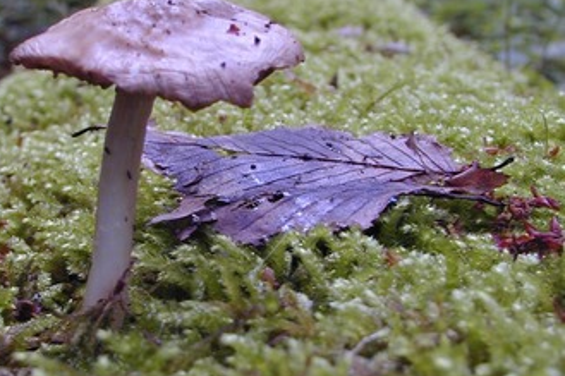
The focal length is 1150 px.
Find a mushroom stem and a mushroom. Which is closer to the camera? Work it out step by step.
Mushroom stem: at (117, 201), depth ≈ 30.3 cm
Mushroom: at (141, 74), depth ≈ 26.1 cm
Compare the depths: 26.1 < 30.3
Answer: mushroom
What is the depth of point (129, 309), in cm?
30.2
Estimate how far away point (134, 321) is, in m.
0.30
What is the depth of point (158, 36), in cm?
27.3
